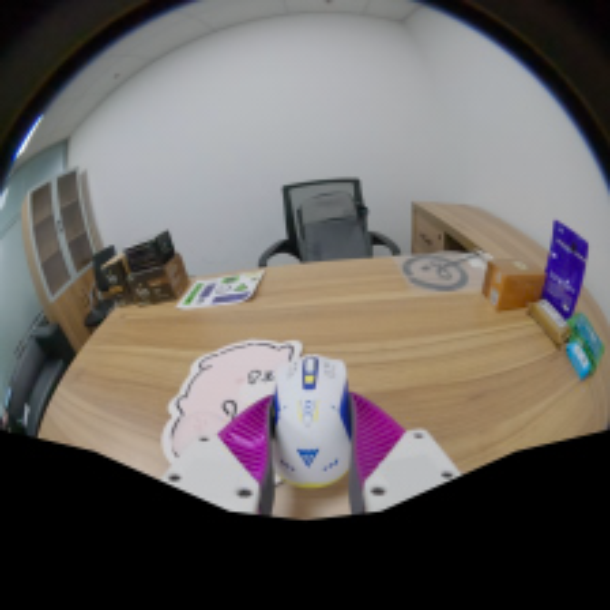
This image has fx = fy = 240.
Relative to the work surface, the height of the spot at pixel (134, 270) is 10.4 cm.
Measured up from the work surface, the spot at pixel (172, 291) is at 2.5 cm.
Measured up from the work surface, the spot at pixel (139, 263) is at 11.9 cm.
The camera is 24.3 cm above the work surface.
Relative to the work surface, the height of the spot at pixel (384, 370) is 0.0 cm.
